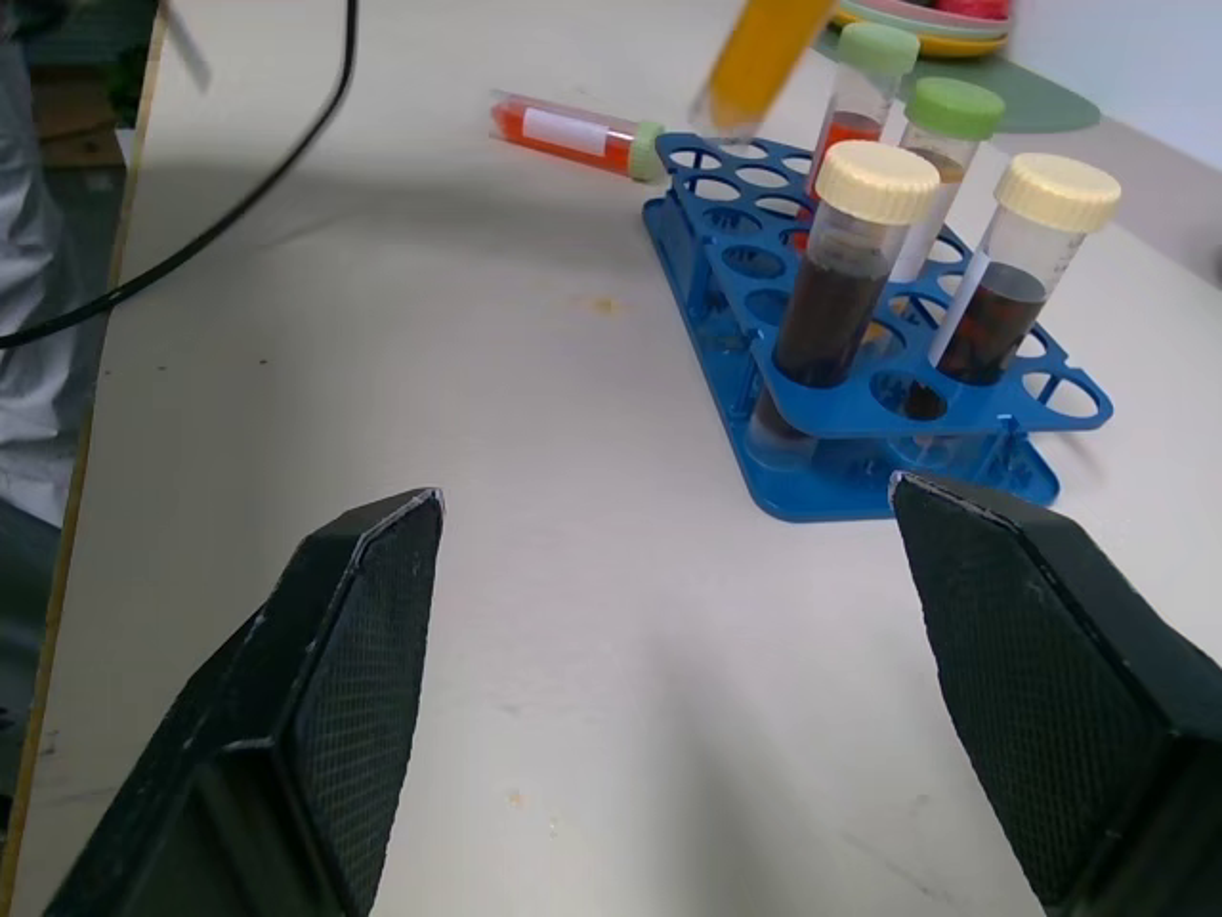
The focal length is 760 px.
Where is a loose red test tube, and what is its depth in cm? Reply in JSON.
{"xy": [569, 132], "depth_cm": 44.8}
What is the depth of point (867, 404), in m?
0.260
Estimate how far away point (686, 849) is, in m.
0.186
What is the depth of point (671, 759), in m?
0.203
